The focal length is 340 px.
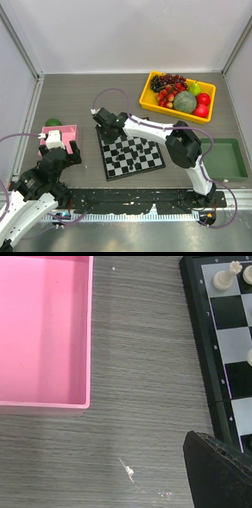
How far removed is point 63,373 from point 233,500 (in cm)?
21.5

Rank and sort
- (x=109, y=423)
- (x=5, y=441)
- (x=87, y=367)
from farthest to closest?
(x=109, y=423) > (x=5, y=441) > (x=87, y=367)

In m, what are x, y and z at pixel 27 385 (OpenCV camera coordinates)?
(-0.085, 0.003, 0.286)

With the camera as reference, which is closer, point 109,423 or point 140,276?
point 109,423

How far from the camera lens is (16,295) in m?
0.300

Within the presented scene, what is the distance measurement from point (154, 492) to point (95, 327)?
15.5 cm

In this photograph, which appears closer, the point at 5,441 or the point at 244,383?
the point at 5,441

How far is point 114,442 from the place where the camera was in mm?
291

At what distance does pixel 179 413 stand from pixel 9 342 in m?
0.163

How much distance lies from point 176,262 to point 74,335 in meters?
0.126

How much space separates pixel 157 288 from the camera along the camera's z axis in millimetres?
329

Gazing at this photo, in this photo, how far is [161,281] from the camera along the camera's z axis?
1.088ft

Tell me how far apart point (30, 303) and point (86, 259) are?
6.7cm

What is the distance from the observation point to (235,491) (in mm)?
101

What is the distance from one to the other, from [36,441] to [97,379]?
74 mm

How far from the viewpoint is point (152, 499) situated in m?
0.287

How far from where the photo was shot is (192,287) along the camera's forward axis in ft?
1.047

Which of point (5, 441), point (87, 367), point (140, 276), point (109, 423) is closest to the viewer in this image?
point (87, 367)

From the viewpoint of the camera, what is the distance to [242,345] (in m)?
0.316

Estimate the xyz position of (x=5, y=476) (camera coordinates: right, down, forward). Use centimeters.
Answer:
(-9.9, 7.8, 26.7)

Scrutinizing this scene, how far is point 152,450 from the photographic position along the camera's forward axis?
296 mm

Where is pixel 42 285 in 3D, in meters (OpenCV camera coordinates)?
(-0.076, -0.087, 0.306)

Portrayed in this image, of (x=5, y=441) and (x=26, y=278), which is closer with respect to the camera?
(x=5, y=441)
